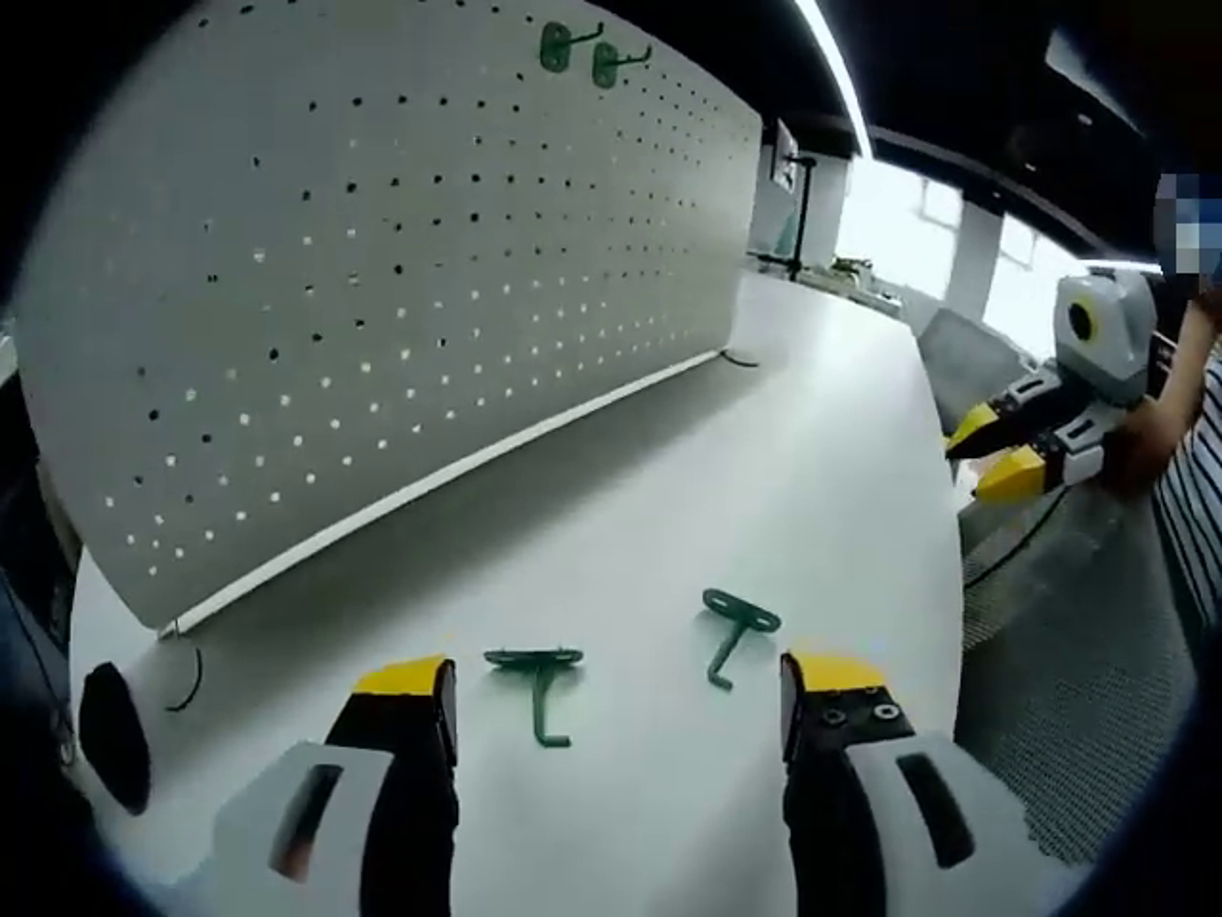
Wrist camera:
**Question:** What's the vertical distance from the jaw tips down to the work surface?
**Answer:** 6.5 centimetres

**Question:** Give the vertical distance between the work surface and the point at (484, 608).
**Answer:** 0.0 centimetres

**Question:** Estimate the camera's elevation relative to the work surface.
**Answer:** 17.9 centimetres

